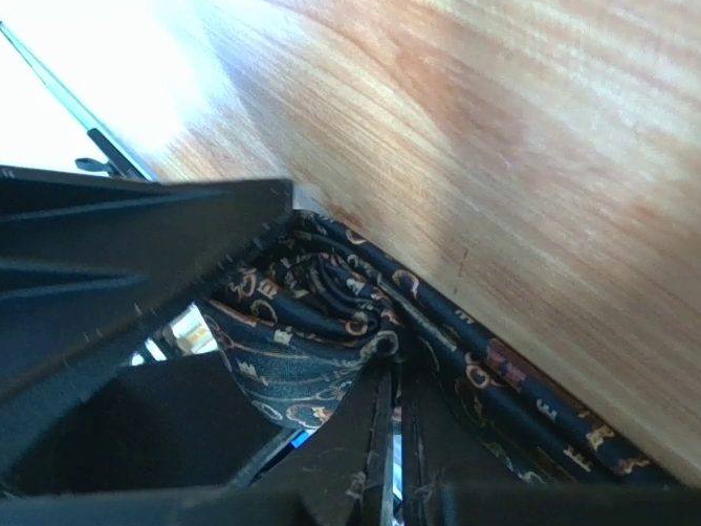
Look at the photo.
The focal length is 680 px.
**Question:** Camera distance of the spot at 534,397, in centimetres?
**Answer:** 11.0cm.

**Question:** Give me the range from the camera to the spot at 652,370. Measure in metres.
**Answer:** Somewhere near 0.076m.

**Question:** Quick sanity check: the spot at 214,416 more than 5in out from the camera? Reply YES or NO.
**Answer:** YES

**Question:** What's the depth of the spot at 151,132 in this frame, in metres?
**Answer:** Maybe 0.318m.

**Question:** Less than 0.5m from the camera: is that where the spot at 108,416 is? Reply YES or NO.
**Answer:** YES

